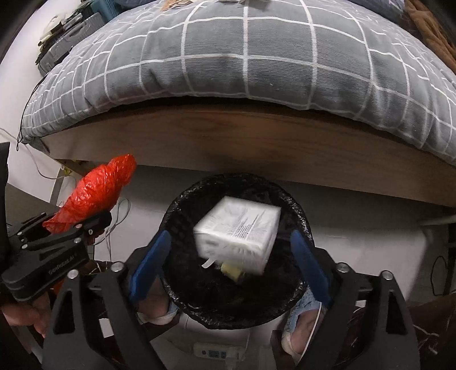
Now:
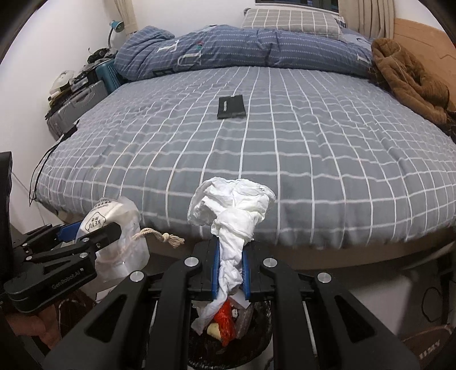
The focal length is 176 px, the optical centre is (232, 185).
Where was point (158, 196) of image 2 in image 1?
[171, 32]
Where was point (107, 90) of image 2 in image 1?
[104, 20]
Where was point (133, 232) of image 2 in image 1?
moved
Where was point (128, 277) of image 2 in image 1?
on the gripper
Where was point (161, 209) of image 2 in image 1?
[174, 47]
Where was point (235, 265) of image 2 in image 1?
moved
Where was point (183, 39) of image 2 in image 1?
out of view
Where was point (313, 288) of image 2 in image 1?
on the gripper
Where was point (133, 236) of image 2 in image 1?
moved
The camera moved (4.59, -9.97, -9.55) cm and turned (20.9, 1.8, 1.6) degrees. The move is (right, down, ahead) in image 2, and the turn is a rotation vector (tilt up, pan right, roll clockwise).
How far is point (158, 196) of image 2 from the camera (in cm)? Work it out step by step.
Same point in image 1: (171, 32)
Lens distortion: too large to triangulate
Depth by eye ~ 23.3 cm
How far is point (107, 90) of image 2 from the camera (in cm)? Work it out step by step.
Same point in image 1: (104, 20)
Lens distortion: too large to triangulate
Depth by eye ~ 87.7 cm
